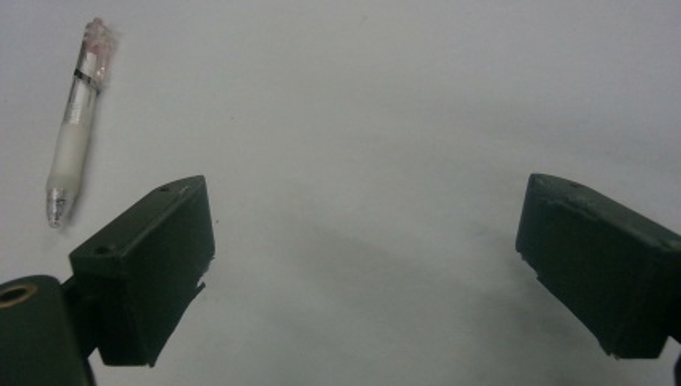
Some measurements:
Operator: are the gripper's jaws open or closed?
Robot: the gripper's jaws are wide open.
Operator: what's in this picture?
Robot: a clear and white pen lies on a white surface, with two dark gripper jaws reaching in from the sides.
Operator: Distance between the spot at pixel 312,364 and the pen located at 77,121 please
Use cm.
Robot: 16
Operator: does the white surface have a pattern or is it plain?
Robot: mostly plain, with a few tiny specks
